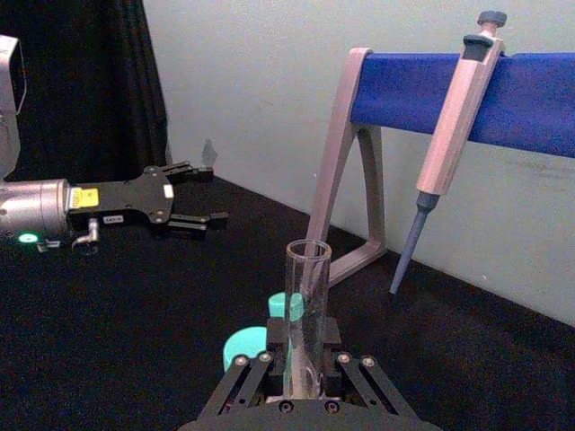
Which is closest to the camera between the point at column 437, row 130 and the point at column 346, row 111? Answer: point at column 437, row 130
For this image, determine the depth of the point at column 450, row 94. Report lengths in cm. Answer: 26.3
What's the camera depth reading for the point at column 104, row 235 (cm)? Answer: 56.4
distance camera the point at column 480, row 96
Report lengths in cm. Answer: 26.3
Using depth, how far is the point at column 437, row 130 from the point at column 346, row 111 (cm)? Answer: 11.3
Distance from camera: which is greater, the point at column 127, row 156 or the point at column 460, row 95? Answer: point at column 127, row 156
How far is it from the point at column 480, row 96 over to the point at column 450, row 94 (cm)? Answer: 2.2
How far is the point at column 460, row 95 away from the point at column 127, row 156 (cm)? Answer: 89.5
